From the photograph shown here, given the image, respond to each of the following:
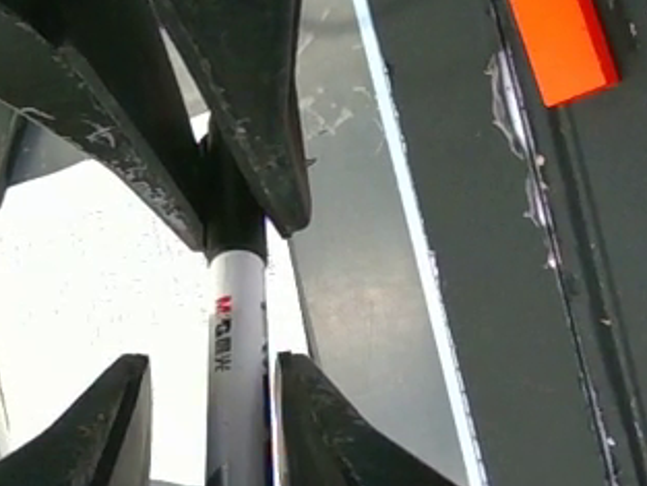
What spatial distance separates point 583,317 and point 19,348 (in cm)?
44.0

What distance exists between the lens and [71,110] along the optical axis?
0.129m

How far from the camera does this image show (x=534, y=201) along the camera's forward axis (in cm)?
39.0

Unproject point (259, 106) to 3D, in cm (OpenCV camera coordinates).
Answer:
(-1.0, -2.1, 13.6)

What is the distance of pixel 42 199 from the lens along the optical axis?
613 millimetres

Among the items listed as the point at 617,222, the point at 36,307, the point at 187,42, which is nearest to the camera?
the point at 187,42

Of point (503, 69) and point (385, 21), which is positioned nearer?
point (503, 69)

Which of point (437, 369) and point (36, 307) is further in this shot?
point (36, 307)

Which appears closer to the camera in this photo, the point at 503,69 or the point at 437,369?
the point at 503,69

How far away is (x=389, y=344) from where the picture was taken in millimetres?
450

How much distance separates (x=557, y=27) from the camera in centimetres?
36.1

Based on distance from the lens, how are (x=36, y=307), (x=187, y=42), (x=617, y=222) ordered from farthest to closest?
(x=36, y=307) > (x=617, y=222) > (x=187, y=42)

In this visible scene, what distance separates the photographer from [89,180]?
1.887 feet

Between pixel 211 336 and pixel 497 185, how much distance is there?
271mm

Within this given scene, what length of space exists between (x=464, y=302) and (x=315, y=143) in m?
0.110

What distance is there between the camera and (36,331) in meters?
0.644

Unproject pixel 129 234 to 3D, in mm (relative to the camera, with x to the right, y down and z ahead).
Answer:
(-125, -5, 559)

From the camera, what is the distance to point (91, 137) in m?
0.136

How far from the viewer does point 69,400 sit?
632 millimetres

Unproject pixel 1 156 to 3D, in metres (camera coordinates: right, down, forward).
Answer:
(-0.231, -0.062, 0.617)

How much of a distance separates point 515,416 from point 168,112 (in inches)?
11.78

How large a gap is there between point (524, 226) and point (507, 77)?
0.063m

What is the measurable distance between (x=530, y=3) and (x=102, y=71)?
271mm
